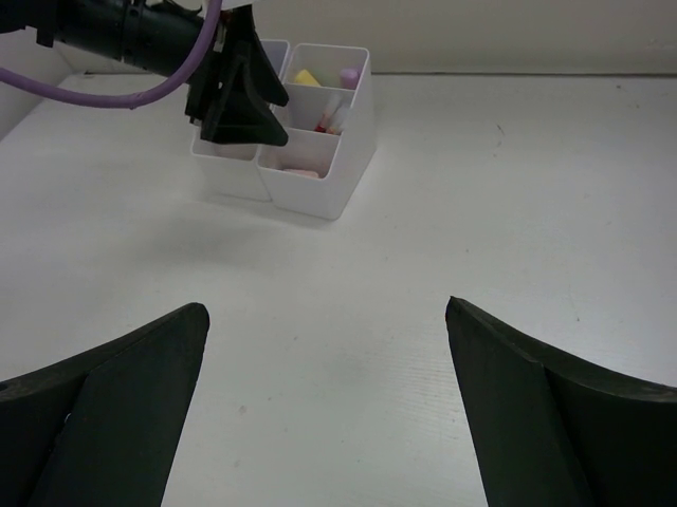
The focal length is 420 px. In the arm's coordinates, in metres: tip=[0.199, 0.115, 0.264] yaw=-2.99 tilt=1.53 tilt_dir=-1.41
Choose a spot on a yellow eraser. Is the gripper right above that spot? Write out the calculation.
Yellow eraser: at (304, 78)
Where the gripper would land: (385, 461)
Error right in the image ≈ -0.056 m
Error up in the image ≈ 0.385 m
Image right, in the arm's axes = (cos(yaw), sin(yaw)) = (cos(-2.99), sin(-2.99)) = (-0.989, -0.151)
Image up, in the arm's axes = (-sin(yaw), cos(yaw)) = (0.151, -0.989)
Move = error right × image right + error up × image up = -0.056 × (-0.989, -0.151) + 0.385 × (0.151, -0.989) = (0.114, -0.372) m
Target = tip + move = (0.199, 0.115) + (0.114, -0.372) = (0.313, -0.257) m
Length of the move = √(0.114² + (-0.372)²) = 0.389 m
Lined up (within 0.02 m)? 0.389 ≥ 0.02, so no
